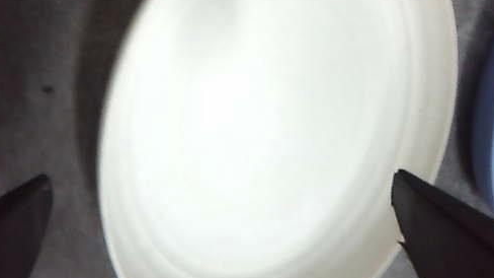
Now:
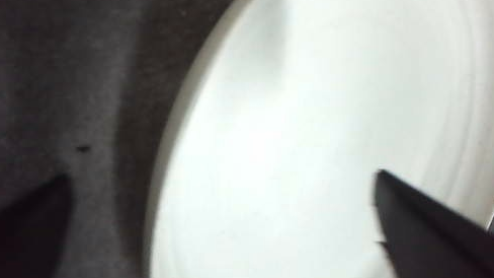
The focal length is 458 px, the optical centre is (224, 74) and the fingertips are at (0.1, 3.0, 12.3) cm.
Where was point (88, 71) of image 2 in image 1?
[50, 23]
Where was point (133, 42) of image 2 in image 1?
[88, 1]
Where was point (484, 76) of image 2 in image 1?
[419, 49]
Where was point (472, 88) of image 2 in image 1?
[409, 60]
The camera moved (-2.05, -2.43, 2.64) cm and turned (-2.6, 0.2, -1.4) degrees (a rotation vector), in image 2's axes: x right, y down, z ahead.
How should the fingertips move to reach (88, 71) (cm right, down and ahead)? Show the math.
Same point in image 1: (50, 23)
Lens distortion: small
Corrected for the turn = (50, 23) rotated by (2.6, -0.2, 1.4) degrees = (49, -3)
Parallax in y = -3 - 71 = -74 px
Pixels from centre = -3 - 74 = -77 px
Depth = (focal length × move down - pixels from centre × move ahead) / parallax = (458 × (-2.43) - (-77) × 2.64) / (-74) = (-1112.94 - (-203.28)) / (-74) = -909.66 / (-74) = 12.3 cm
Right of the camera = (x - centre x) × depth / focal length = (88 - 224) × 12.3 / 458 = -3.7 cm
Down from the camera = (y - centre y) × depth / focal length = (71 - 74) × 12.3 / 458 = -0.1 cm
From the fingertips = (right, down, depth) - fingertips = (-3.7, -0.1, 12.3) - (0.1, 3.0, 12.3) = (-3.8, -3.1, 0.0) cm
Between the fingers? no
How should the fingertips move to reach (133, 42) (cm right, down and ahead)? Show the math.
Same point in image 1: (88, 1)
Lens distortion: small
Corrected for the turn = (88, 1) rotated by (2.6, -0.2, 1.4) degrees = (87, -24)
Parallax in y = -24 - 42 = -66 px
Pixels from centre = -24 - 74 = -98 px
Depth = (focal length × move down - pixels from centre × move ahead) / parallax = (458 × (-2.43) - (-98) × 2.64) / (-66) = (-1112.94 - (-258.72)) / (-66) = -854.22 / (-66) = 12.9 cm
Right of the camera = (x - centre x) × depth / focal length = (133 - 224) × 12.9 / 458 = -2.6 cm
Down from the camera = (y - centre y) × depth / focal length = (42 - 74) × 12.9 / 458 = -0.9 cm
From the fingertips = (right, down, depth) - fingertips = (-2.6, -0.9, 12.9) - (0.1, 3.0, 12.3) = (-2.7, -3.9, 0.6) cm
Between the fingers? no
